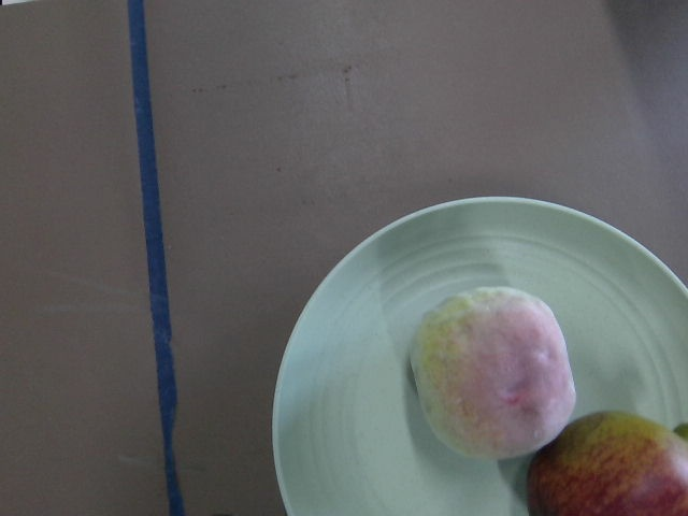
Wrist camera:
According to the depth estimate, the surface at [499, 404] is 20.2 centimetres from the camera.
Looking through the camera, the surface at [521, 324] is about 20.7 centimetres away.
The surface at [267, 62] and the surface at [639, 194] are 23.7 centimetres apart.
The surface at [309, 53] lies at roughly 30.9 centimetres from the camera.
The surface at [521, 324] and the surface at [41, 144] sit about 29.1 centimetres from each other.
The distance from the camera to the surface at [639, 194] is 29.2 centimetres.
